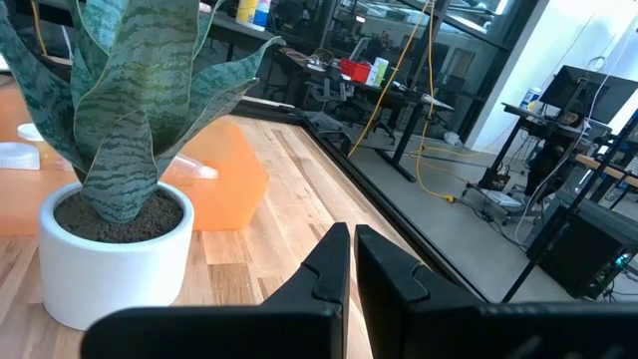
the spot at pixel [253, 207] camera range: 35.1 centimetres.
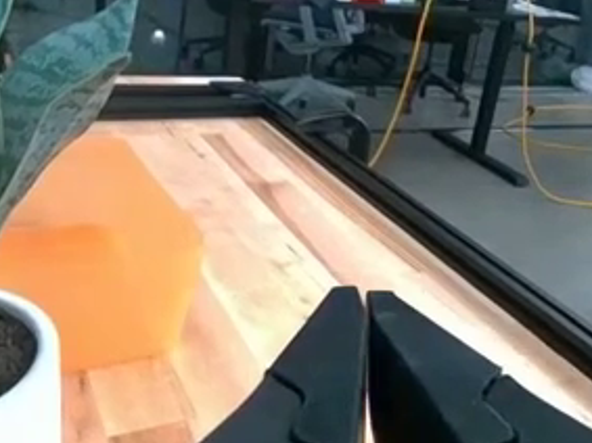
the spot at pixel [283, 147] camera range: 70.5 centimetres.
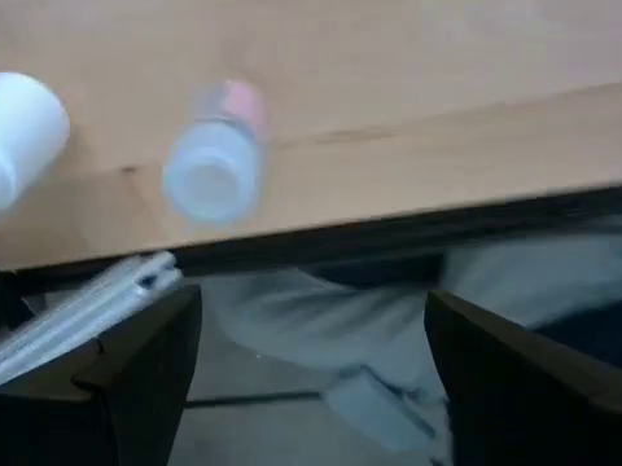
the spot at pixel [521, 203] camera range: 22.2 centimetres.
